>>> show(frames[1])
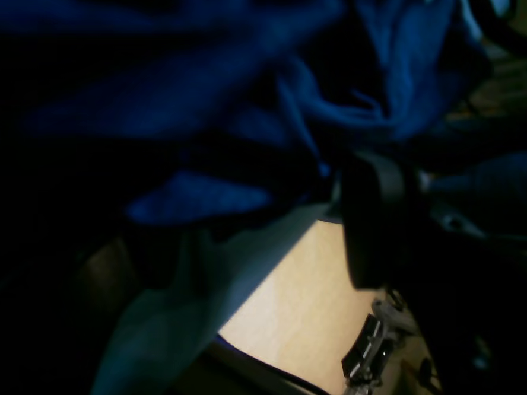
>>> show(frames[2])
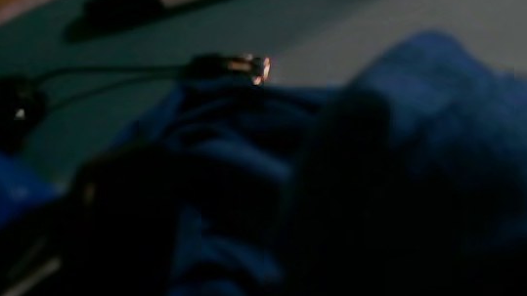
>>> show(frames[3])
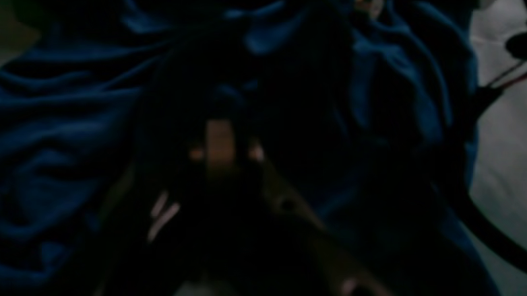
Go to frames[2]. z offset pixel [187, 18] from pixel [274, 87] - 0.05 m
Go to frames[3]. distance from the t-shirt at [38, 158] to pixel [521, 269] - 0.29 m
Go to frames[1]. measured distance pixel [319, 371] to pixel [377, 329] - 0.44 m
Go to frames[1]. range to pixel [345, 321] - 1.43 m
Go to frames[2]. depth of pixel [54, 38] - 0.33 m
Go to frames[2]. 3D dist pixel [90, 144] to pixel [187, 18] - 0.09 m
